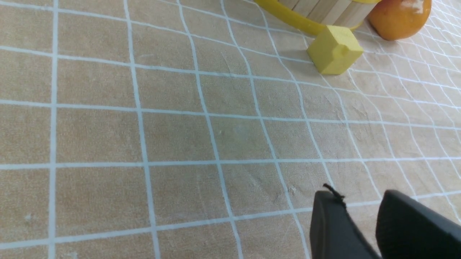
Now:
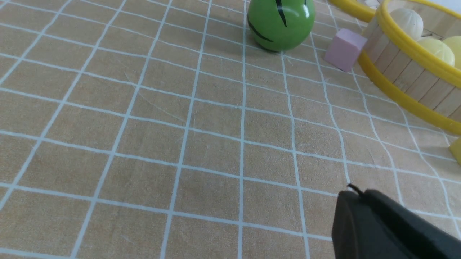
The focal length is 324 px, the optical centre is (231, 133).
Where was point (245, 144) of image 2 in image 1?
[60, 60]
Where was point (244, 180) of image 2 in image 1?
[58, 109]
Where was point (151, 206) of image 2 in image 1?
out of view
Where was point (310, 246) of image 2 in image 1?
[151, 176]
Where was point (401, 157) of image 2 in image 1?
[259, 63]
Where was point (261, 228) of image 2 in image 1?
[84, 166]
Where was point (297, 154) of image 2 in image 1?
[137, 68]
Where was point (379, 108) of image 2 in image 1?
[238, 9]
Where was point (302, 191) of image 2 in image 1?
[143, 113]
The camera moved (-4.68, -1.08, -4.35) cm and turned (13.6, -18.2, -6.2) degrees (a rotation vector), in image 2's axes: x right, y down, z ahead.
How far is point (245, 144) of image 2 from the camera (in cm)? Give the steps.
Same point in image 1: (60, 60)
Lens distortion: small
Without the rotation = (60, 60) rotated by (-13.6, 18.2, 6.2) degrees = (183, 131)
Parallax in x = 183 - 245 = -62 px
Pixels from centre = 183 - 231 = -48 px
Depth = (focal length * move right - pixels from centre * move ahead) / parallax = (324 * (-4.68) - (-48) * (-4.35)) / (-62) = (-1516.32 - 208.8) / (-62) = -1725.12 / (-62) = 27.8 cm
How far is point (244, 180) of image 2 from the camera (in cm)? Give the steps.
Same point in image 1: (58, 109)
Lens distortion: small
Without the rotation = (58, 109) rotated by (-13.6, 18.2, 6.2) degrees = (173, 174)
Parallax in x = 173 - 244 = -71 px
Pixels from centre = 173 - 231 = -58 px
Depth = (focal length * move right - pixels from centre * move ahead) / parallax = (324 * (-4.68) - (-58) * (-4.35)) / (-71) = (-1516.32 - 252.3) / (-71) = -1768.62 / (-71) = 24.9 cm
